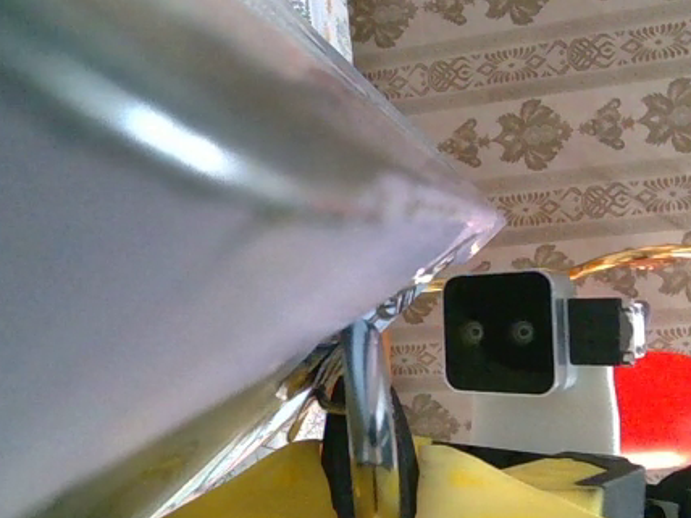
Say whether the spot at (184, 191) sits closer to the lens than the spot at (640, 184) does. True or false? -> True.
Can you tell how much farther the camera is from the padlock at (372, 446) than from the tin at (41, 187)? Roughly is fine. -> 0.03 meters.
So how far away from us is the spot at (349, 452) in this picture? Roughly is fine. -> 0.08 meters.
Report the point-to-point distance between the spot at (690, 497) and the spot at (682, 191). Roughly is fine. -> 0.46 meters.
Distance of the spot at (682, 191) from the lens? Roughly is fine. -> 0.57 meters.
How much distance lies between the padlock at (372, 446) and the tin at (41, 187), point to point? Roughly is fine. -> 0.05 meters.
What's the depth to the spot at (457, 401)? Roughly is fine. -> 0.63 meters.
